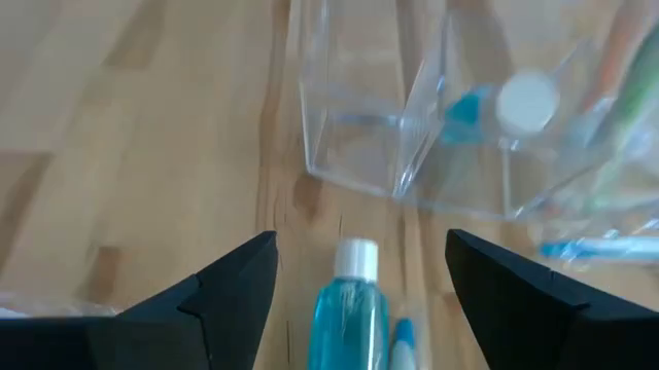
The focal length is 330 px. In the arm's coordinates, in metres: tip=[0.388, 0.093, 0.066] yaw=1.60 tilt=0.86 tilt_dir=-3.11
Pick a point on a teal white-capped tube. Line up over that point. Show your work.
Teal white-capped tube: at (355, 298)
Where the gripper would land: (358, 275)
Offset right in the image ≈ -0.002 m
Offset up in the image ≈ -0.010 m
Image right, in the arm's axes = (cos(yaw), sin(yaw)) = (cos(1.60), sin(1.60)) = (-0.029, 1.000)
Image up, in the arm's axes = (-sin(yaw), cos(yaw)) = (-1.000, -0.029)
Move = offset right · image right + offset up · image up = -0.002 · (-0.029, 1.000) + (-0.010) · (-1.000, -0.029) = (0.010, -0.002) m
Target = tip + move = (0.388, 0.093) + (0.010, -0.002) = (0.398, 0.091) m
Distance to move = √(0.010² + (-0.002)²) = 0.010 m
Lined up before moving (within 0.02 m)? 0.010 < 0.02, so yes
